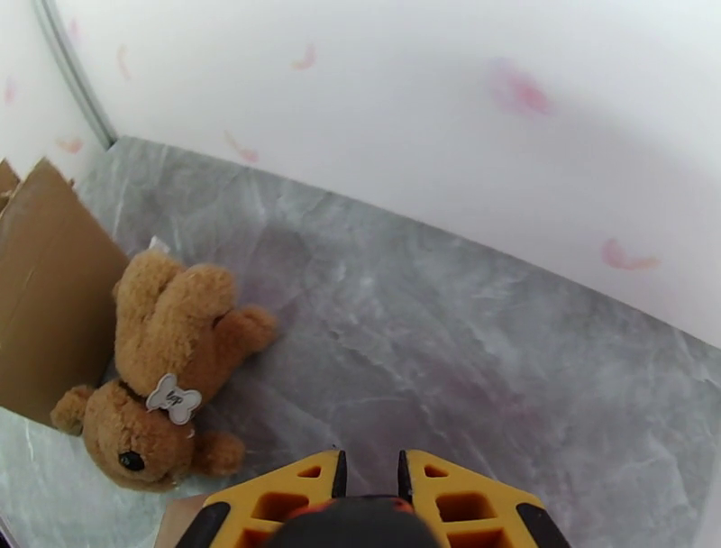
Q: How far from the camera would you say pixel (x=186, y=352) is?
A: Its depth is about 270mm.
Q: How far from the camera would you say pixel (x=596, y=323) is?
A: Its depth is about 365mm.
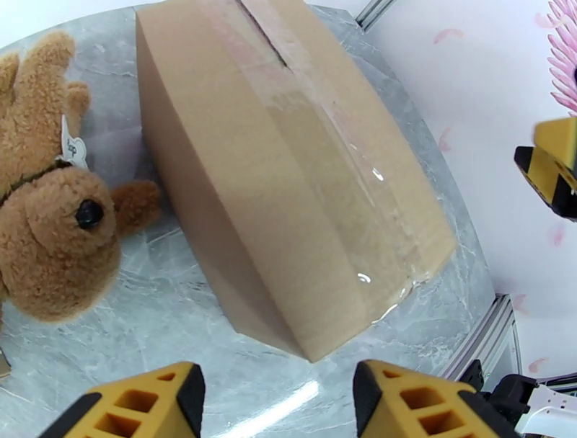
Q: How far from the camera would you say pixel (x=413, y=217) is?
A: Its depth is about 164mm.
Q: How far from the camera would you say pixel (x=193, y=52) is?
A: Its depth is about 141mm.
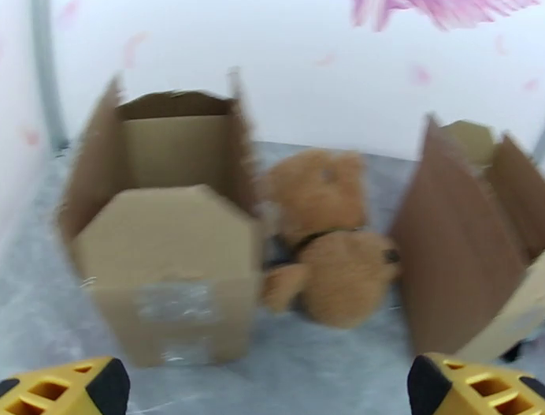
Q: How far from the camera would you say pixel (x=246, y=403) is?
A: Its depth is about 296mm.
Q: How far from the camera would you say pixel (x=65, y=164) is?
A: Its depth is about 529mm.
